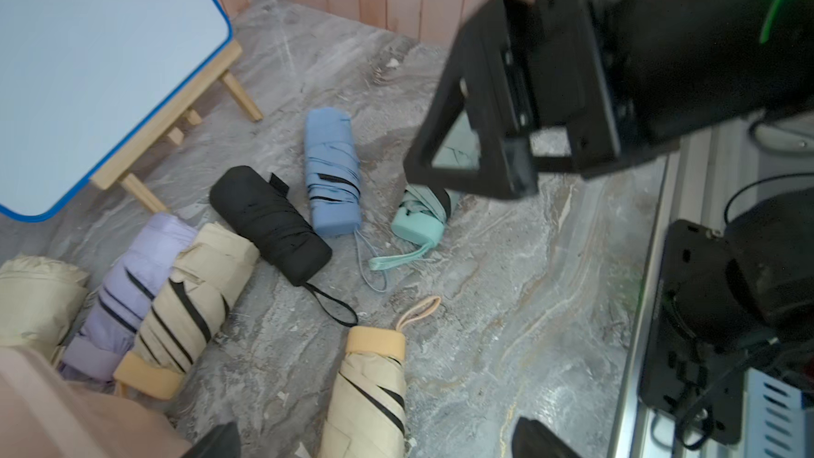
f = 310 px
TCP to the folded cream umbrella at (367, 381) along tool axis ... 119mm
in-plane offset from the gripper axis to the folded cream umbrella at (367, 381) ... left: 7mm, down: 109mm
